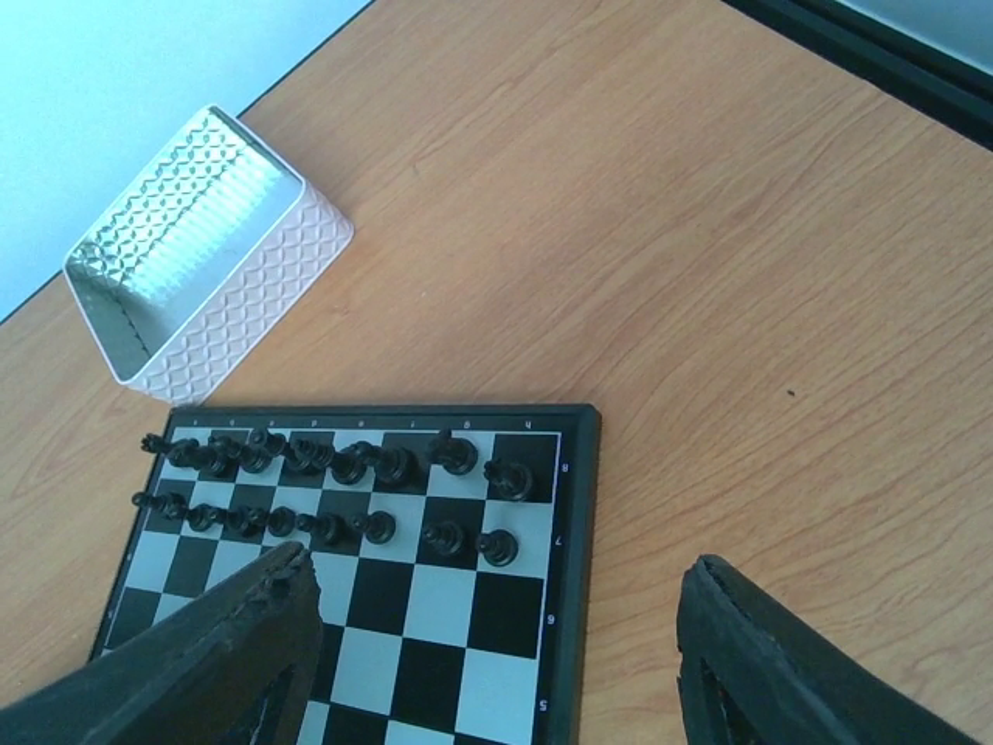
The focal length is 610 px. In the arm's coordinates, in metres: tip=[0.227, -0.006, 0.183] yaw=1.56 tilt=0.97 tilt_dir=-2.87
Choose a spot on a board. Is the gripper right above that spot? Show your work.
Board: pixel (450, 651)
Spot straight below the gripper: (677, 621)
Gap right in the image ≈ -0.093 m
Gap up in the image ≈ -0.011 m
Image right, in the arm's axes = (cos(yaw), sin(yaw)) = (cos(1.56), sin(1.56)) = (0.011, 1.000)
Image up, in the arm's axes = (-sin(yaw), cos(yaw)) = (-1.000, 0.011)
Move = gap right · image right + gap up · image up = -0.093 · (0.011, 1.000) + (-0.011) · (-1.000, 0.011) = (0.010, -0.093) m
Goal = tip + move = (0.227, -0.006) + (0.010, -0.093) = (0.237, -0.099) m
Distance to move = √(0.010² + (-0.093)²) = 0.094 m
Lined up (within 0.02 m)? 0.094 ≥ 0.02, so no
